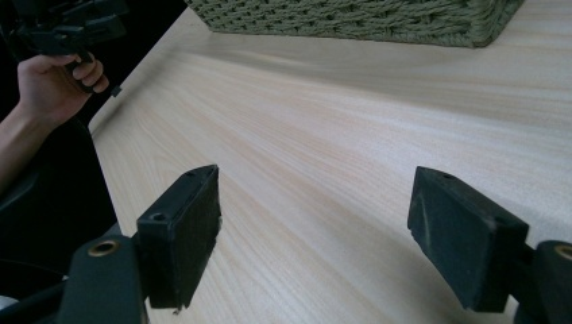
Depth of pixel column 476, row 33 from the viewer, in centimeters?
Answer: Pixel column 476, row 33 appears at a camera distance of 15.3 cm.
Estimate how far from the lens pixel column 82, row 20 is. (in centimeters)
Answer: The distance between the lens and pixel column 82, row 20 is 42.5 cm.
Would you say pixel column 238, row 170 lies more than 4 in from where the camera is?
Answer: yep
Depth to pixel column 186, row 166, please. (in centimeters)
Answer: In this image, the depth of pixel column 186, row 166 is roughly 27.6 cm.
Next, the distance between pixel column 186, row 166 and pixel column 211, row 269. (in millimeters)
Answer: A straight line from pixel column 186, row 166 to pixel column 211, row 269 would be 116 mm long.
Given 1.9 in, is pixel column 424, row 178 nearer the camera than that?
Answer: nope
